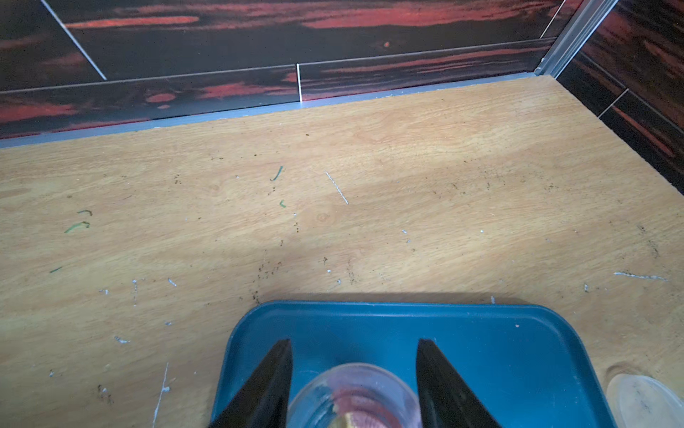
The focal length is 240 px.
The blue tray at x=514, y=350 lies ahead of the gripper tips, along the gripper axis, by 7.8 centimeters.
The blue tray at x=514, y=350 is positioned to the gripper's right.
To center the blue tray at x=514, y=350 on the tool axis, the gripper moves 14.6 centimeters right and 10.7 centimeters down.
